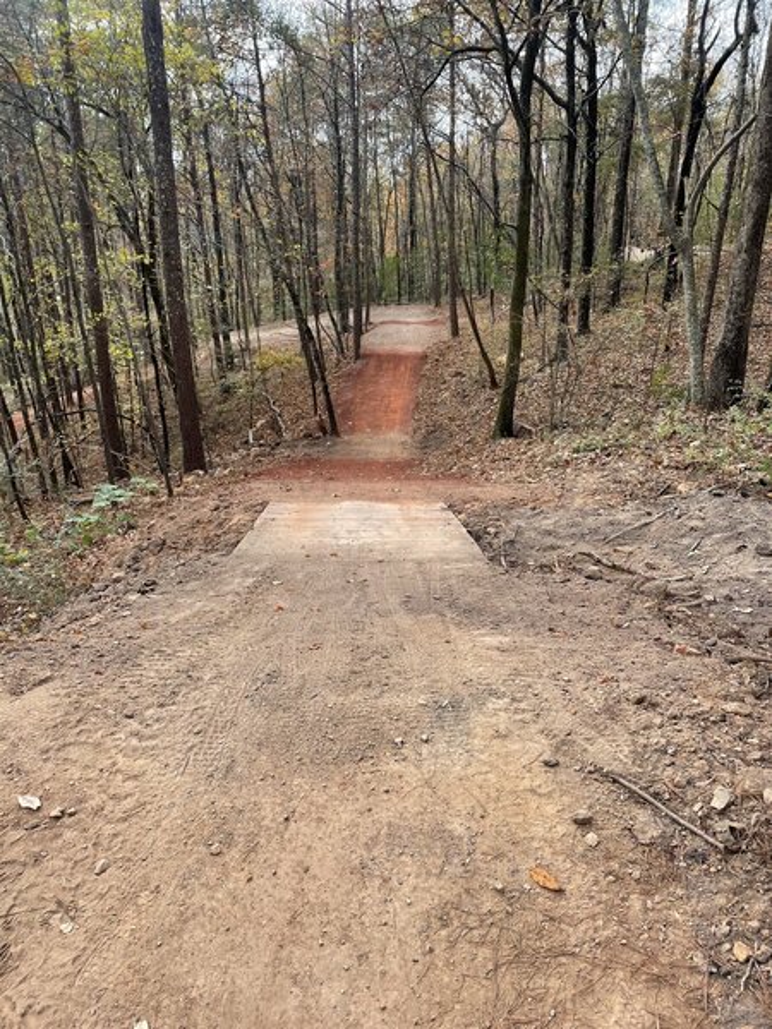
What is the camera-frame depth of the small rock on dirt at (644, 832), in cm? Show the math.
Edge pixels: (630, 830), (663, 830)
Actual size parallel to the image plane ≈ 13.8 cm
Apparent size = 663 − 630 = 33 px
Focal length ≈ 650 px
Depth = focal length × actual size ÷ apparent size = 650 × 13.8 ÷ 33 = 271.8 cm
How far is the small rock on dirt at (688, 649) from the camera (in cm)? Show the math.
Edge pixels: (672, 646), (704, 653)
Actual size parallel to the image plane ≈ 20.8 cm
Apparent size = √((704 − 672)² + (653 − 646)²) = 33 px
Depth = focal length × actual size ÷ apparent size = 650 × 20.8 ÷ 33 = 409.7 cm
